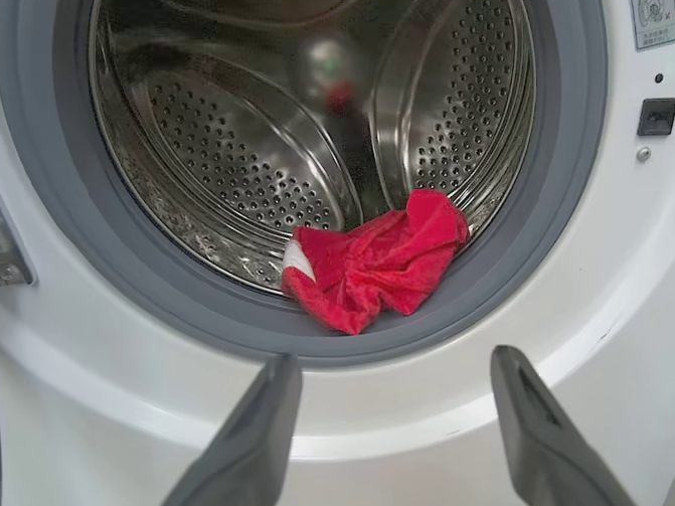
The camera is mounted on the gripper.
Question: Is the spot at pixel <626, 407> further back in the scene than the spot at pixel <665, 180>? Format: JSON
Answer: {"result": true}

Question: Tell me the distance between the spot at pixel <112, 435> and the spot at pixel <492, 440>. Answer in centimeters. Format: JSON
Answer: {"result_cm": 27.1}

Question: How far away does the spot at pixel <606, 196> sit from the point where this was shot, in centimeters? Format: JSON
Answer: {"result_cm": 28.8}

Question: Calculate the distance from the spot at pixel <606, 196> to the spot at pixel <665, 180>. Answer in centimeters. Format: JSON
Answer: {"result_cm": 3.9}

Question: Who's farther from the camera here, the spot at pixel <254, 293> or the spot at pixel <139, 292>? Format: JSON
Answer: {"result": "spot at pixel <254, 293>"}

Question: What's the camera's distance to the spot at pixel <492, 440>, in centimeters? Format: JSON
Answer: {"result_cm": 35.6}

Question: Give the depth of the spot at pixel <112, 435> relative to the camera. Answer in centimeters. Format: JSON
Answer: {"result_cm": 34.5}

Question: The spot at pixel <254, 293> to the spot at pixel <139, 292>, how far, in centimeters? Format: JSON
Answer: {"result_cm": 8.9}

